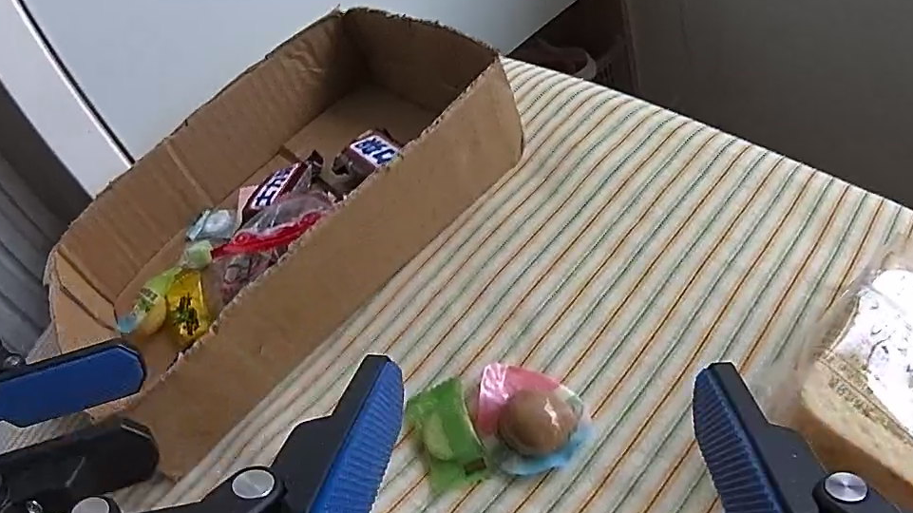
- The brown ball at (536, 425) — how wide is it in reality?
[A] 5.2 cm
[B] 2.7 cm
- B
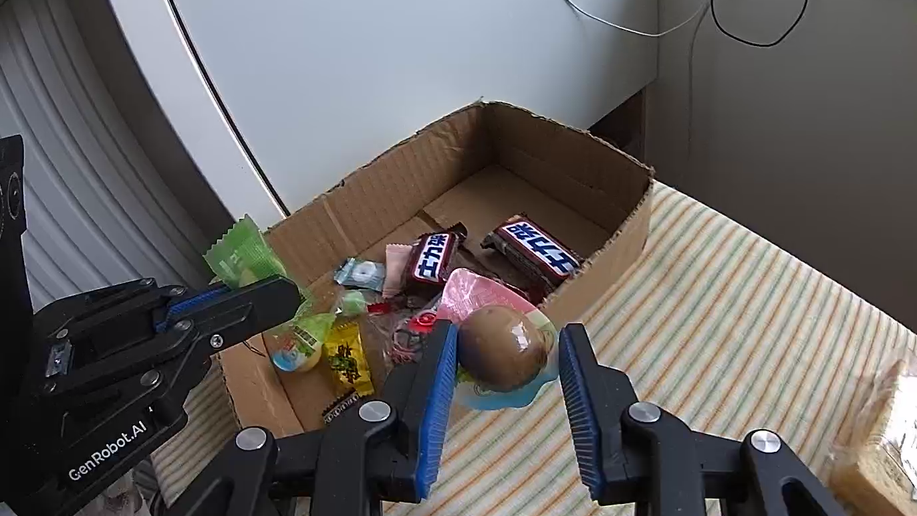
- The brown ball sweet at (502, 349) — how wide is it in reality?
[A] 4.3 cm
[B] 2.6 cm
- B
